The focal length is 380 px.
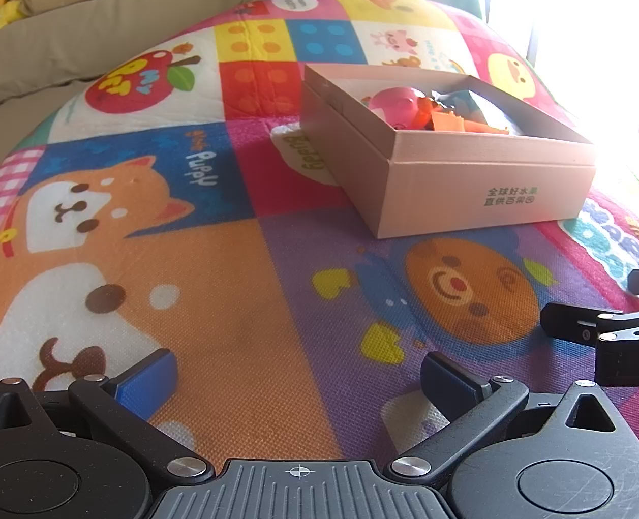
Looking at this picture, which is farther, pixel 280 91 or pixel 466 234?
pixel 280 91

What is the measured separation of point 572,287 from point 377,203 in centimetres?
13.9

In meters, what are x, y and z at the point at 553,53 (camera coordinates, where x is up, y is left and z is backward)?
(1.490, -1.723, -2.066)

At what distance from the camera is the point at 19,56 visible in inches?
31.68

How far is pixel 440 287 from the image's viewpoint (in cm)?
19.8

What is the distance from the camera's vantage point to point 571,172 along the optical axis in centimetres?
23.3

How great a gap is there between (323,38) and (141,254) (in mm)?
408

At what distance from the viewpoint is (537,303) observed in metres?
0.193

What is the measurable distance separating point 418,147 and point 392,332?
0.322 ft

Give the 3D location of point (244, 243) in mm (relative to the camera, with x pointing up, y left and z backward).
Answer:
(9, 43, -217)

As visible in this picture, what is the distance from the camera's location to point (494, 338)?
17.2cm

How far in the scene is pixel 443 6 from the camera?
57.1 centimetres

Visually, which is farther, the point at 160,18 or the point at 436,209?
the point at 160,18

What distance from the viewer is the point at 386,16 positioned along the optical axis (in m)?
0.507

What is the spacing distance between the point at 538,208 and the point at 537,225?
0.056ft

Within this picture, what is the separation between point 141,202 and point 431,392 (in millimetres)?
223

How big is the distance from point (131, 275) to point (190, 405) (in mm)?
90

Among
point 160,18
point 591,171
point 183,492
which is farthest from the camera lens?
point 160,18

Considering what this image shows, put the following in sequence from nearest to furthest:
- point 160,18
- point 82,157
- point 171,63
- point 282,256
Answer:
point 282,256
point 82,157
point 171,63
point 160,18

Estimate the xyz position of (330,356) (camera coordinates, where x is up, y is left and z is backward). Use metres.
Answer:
(-0.042, -0.005, -0.161)

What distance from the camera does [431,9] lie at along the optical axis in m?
0.546

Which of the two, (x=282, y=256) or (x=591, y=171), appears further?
(x=591, y=171)

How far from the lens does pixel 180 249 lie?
210 mm
